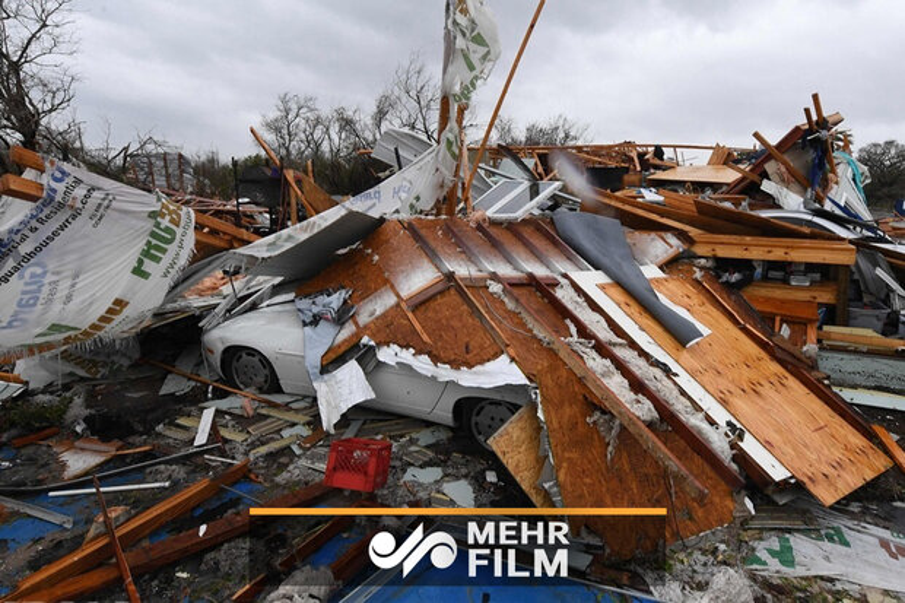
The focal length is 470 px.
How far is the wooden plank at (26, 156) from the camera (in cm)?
391.6
